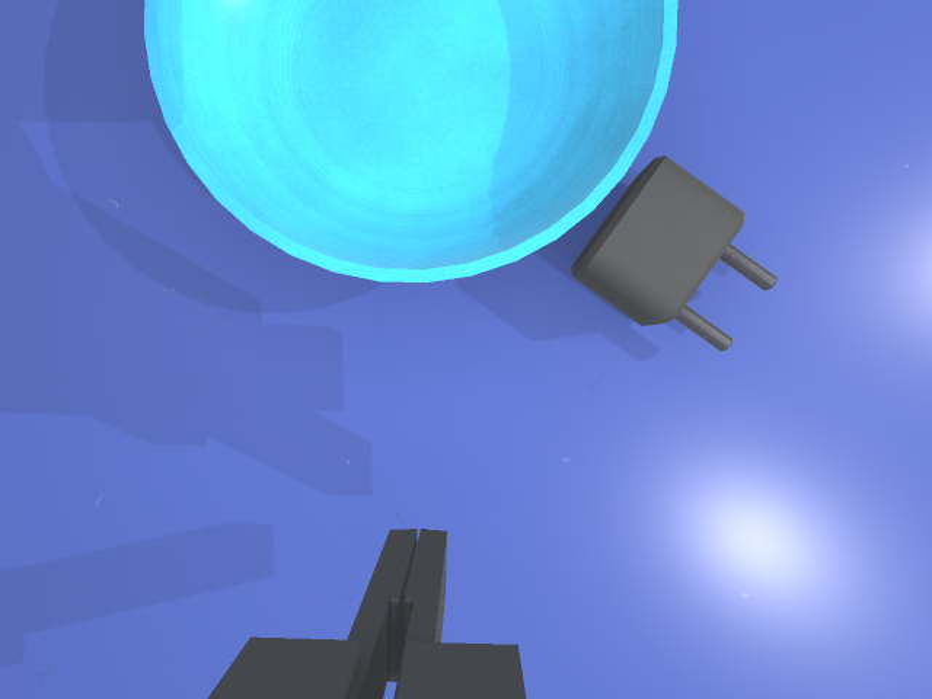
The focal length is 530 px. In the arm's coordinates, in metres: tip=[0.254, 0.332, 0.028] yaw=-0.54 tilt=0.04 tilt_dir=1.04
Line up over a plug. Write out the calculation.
Plug: at (666, 249)
Going straight down, the gripper lands at: (429, 513)
Error right in the image ≈ 0.055 m
Error up in the image ≈ 0.070 m
Image right, in the arm's axes = (cos(yaw), sin(yaw)) = (cos(-0.54), sin(-0.54)) = (0.858, -0.514)
Image up, in the arm's axes = (-sin(yaw), cos(yaw)) = (0.514, 0.858)
Move = error right × image right + error up × image up = 0.055 × (0.858, -0.514) + 0.070 × (0.514, 0.858) = (0.083, 0.032) m
Goal = tip + move = (0.254, 0.332) + (0.083, 0.032) = (0.337, 0.364) m
Length of the move = √(0.083² + 0.032²) = 0.089 m
Already lined up (within 0.02 m)? 0.089 ≥ 0.02, so no
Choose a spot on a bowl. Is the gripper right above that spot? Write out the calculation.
Bowl: at (409, 120)
Going straight down, the gripper lands at: (429, 513)
Error right in the image ≈ -0.008 m
Error up in the image ≈ 0.107 m
Image right, in the arm's axes = (cos(yaw), sin(yaw)) = (cos(-0.54), sin(-0.54)) = (0.858, -0.514)
Image up, in the arm's axes = (-sin(yaw), cos(yaw)) = (0.514, 0.858)
Move = error right × image right + error up × image up = -0.008 × (0.858, -0.514) + 0.107 × (0.514, 0.858) = (0.048, 0.096) m
Goal = tip + move = (0.254, 0.332) + (0.048, 0.096) = (0.302, 0.428) m
Length of the move = √(0.048² + 0.096²) = 0.107 m
Lined up (within 0.02 m)? 0.107 ≥ 0.02, so no
